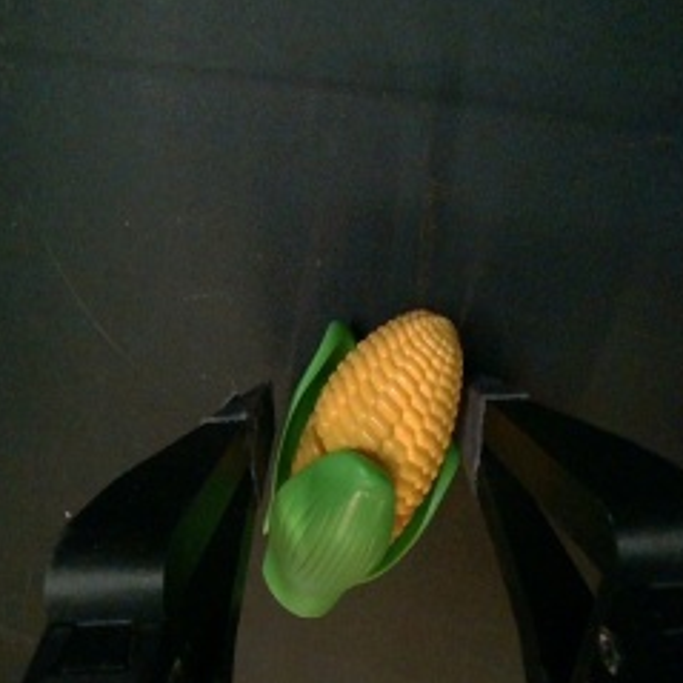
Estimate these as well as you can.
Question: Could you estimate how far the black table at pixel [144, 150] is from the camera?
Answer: about 5.7 in

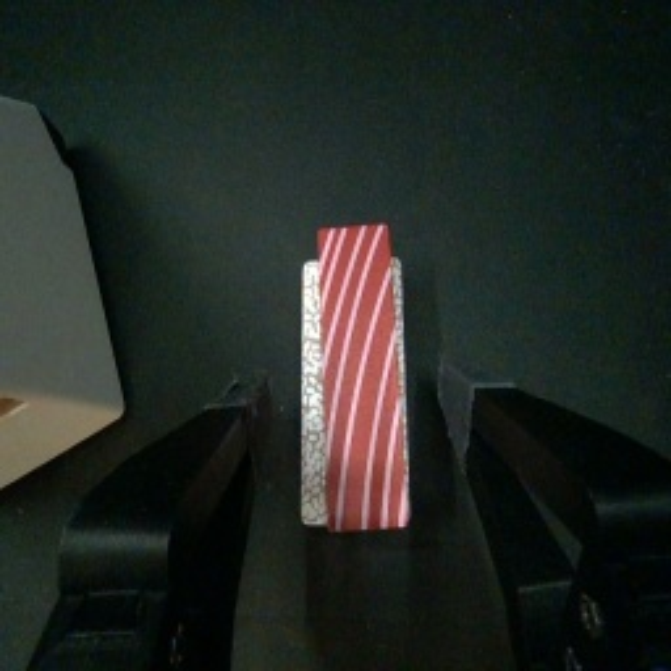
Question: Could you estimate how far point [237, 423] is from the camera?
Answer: about 4.2 in

